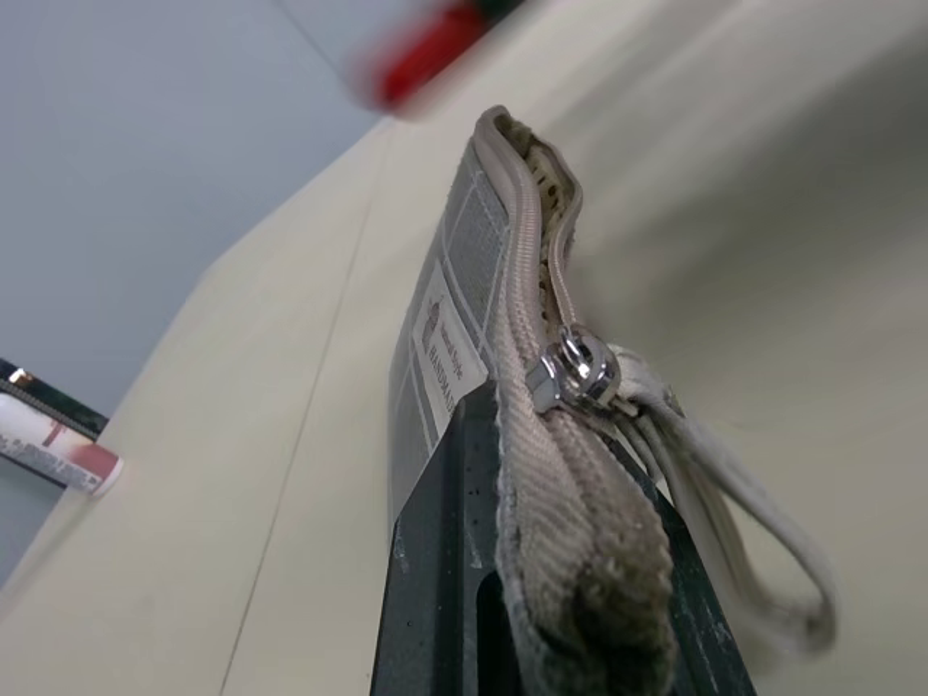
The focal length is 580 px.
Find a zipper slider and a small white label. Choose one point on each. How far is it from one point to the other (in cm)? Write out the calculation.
Zipper slider: at (574, 377), depth ≈ 6.9 cm
Small white label: at (450, 358), depth ≈ 13.5 cm
Gap across the image ≈ 1.7 cm
Depth gap = 13.5 - 6.9 = 6.6 cm
Distance = sqrt(gap across the image^2 + depth gap^2) = sqrt(1.7^2 + 6.6^2) = 6.8 cm
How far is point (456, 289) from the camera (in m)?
0.142
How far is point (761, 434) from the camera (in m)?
0.133
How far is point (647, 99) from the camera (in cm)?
28.3
